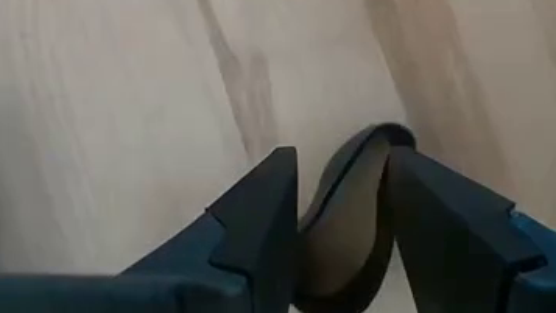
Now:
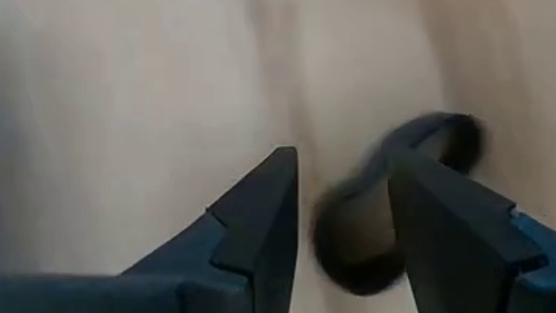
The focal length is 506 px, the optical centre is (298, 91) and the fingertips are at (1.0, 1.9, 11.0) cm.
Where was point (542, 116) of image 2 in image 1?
[505, 146]
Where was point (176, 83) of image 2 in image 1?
[149, 133]
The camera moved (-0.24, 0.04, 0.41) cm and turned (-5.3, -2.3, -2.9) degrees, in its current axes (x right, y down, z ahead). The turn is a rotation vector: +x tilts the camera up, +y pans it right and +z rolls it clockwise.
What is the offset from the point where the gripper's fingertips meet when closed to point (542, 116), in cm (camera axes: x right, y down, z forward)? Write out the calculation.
In image 1: (505, 146)
Lens distortion: small
Without the rotation = (505, 146) rotated by (5.3, 2.3, 2.9) degrees = (526, 111)
Parallax in x = 526 - 542 = -16 px
Pixels from centre = 526 - 298 = 228 px
Depth = (focal length × move right - pixels from centre × move ahead) / parallax = (506 × (-0.24) - 228 × 0.41) / (-16) = (-121.44 - 93.48) / (-16) = -214.92 / (-16) = 13.4 cm
Right of the camera = (x - centre x) × depth / focal length = (542 - 298) × 13.4 / 506 = 6.5 cm
Down from the camera = (y - centre y) × depth / focal length = (116 - 91) × 13.4 / 506 = 0.7 cm
From the fingertips = (right, down, depth) - fingertips = (6.5, 0.7, 13.4) - (1.0, 1.9, 11.0) = (5.5, -1.2, 2.4) cm
If I closed now, would that point be between the fingertips? no
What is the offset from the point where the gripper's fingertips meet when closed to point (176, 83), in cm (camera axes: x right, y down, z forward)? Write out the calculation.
In image 1: (149, 133)
Lens distortion: small
Without the rotation = (149, 133) rotated by (5.3, 2.3, 2.9) degrees = (170, 79)
Parallax in x = 170 - 176 = -6 px, too small to triangulate
Depth ≈ 14.7 cm
Right of the camera = (x - centre x) × depth / focal length = (176 - 298) × 14.7 / 506 = -3.5 cm
Down from the camera = (y - centre y) × depth / focal length = (83 - 91) × 14.7 / 506 = -0.2 cm
From the fingertips = (right, down, depth) - fingertips = (-3.5, -0.2, 14.7) - (1.0, 1.9, 11.0) = (-4.5, -2.1, 3.7) cm
If I closed now, would that point be between the fingertips? no
